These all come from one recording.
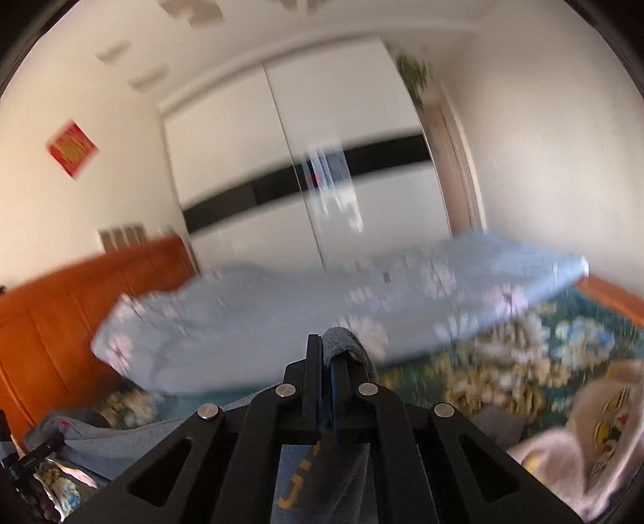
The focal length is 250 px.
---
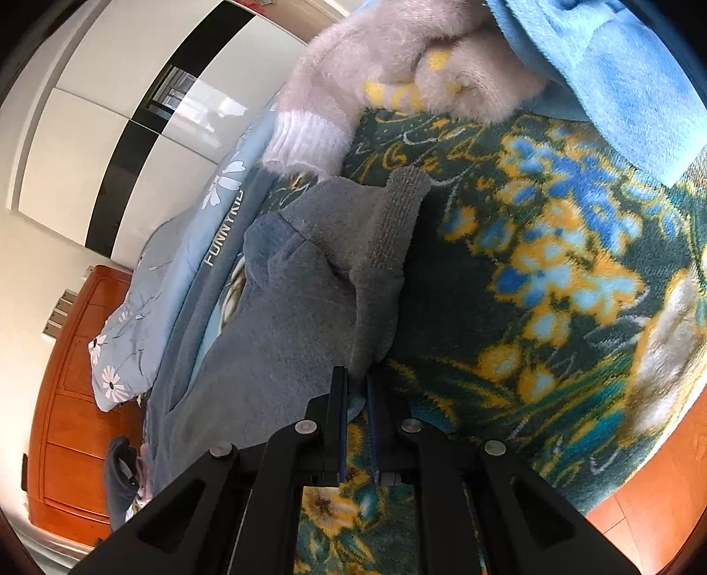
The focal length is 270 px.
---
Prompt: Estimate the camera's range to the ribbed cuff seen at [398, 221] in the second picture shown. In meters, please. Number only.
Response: 0.11

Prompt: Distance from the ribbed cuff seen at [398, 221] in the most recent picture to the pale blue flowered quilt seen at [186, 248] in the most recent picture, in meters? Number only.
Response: 0.70

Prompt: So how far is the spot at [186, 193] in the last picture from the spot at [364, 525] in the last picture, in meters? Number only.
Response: 2.02

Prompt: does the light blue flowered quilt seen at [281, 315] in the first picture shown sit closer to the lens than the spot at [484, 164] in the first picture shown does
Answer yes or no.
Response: yes

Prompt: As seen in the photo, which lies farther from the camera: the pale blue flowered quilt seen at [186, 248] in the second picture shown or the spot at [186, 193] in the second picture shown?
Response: spot at [186, 193] in the second picture shown

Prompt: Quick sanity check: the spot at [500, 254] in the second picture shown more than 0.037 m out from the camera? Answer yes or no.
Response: yes

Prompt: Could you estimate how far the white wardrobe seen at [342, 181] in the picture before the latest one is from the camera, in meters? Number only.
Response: 1.69

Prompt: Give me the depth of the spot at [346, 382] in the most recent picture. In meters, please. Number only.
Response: 0.11

